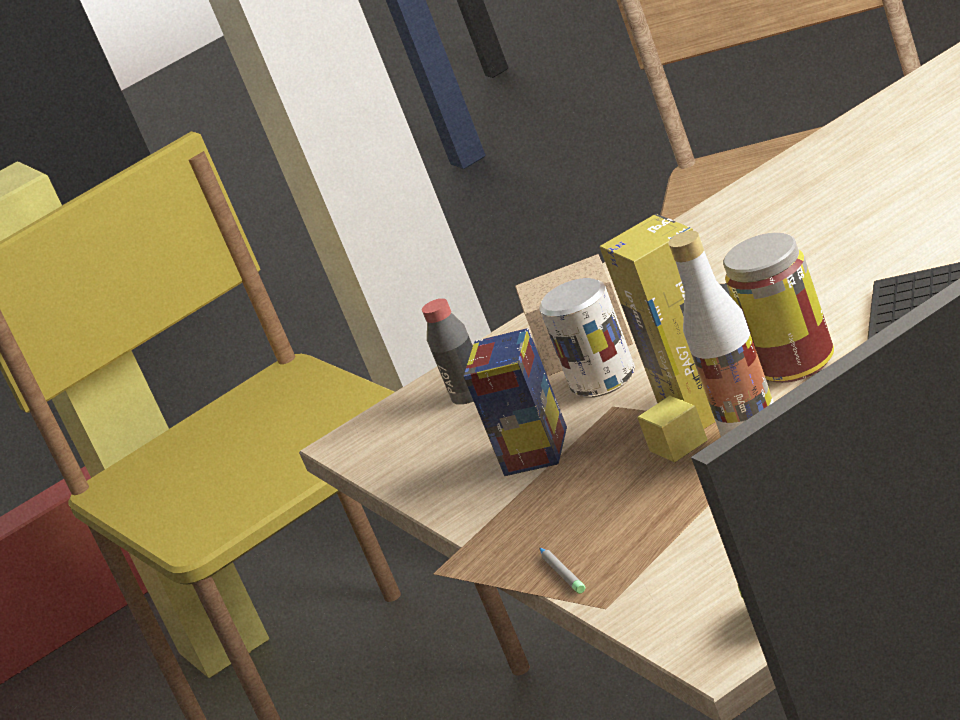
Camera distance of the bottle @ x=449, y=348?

About 8.6 feet from the camera.

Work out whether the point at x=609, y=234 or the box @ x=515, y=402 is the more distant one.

It would be the point at x=609, y=234.

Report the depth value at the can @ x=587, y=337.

It's roughly 8.2 feet from the lens.

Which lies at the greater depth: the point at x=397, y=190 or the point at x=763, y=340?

The point at x=397, y=190 is more distant.

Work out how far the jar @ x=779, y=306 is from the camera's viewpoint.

Roughly 7.8 feet from the viewpoint.

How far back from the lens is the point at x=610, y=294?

8.5 feet.

